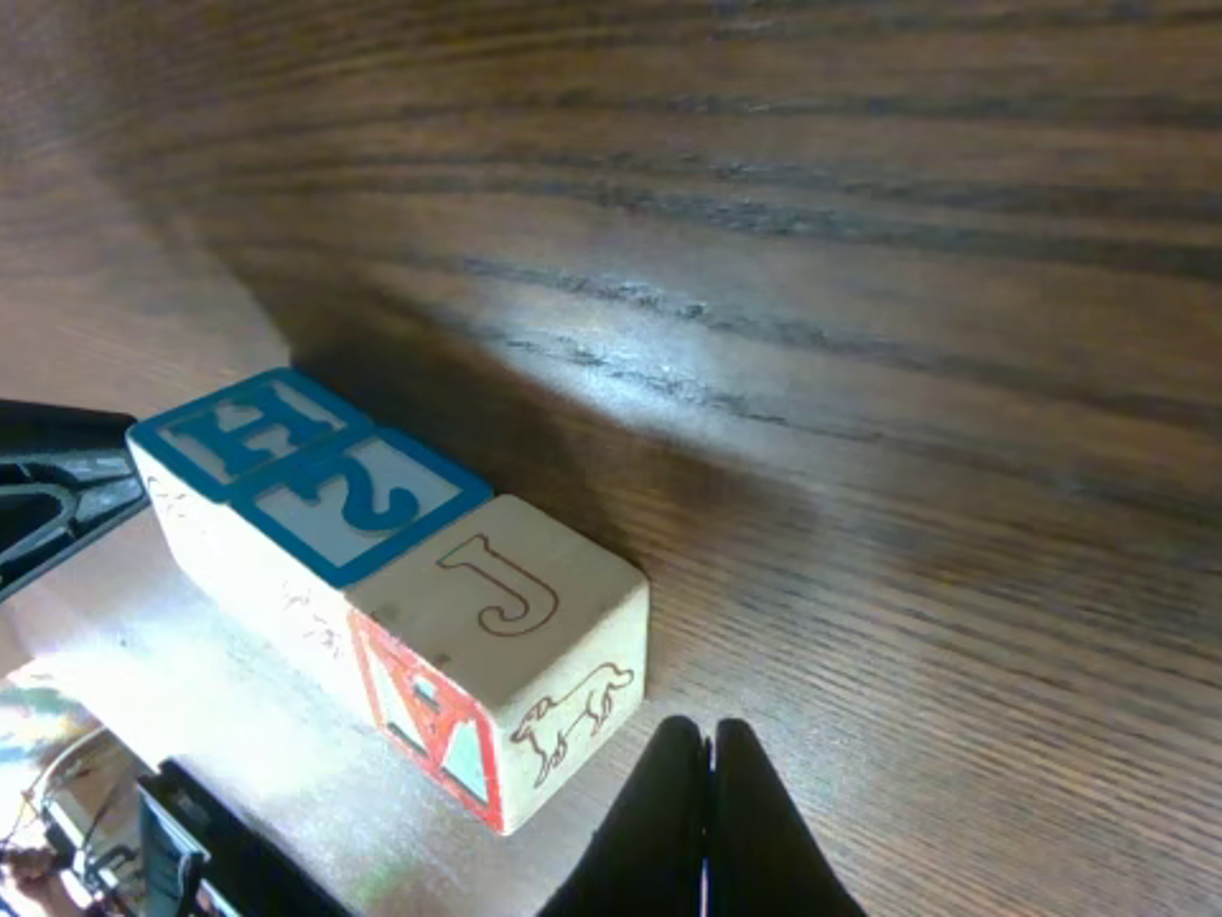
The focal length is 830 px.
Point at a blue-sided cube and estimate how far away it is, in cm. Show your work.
Pixel: (240, 434)
Endpoints: (169, 467), (336, 398)
Apparent size = sqrt((336 - 169)^2 + (467 - 398)^2) = 181 px
Physical size ≈ 2.9 cm
Distance = focal length * physical size / apparent size = 830 * 2.9 / 181 = 13.3 cm
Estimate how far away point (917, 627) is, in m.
0.093
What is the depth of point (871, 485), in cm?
8.8
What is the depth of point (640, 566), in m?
0.120
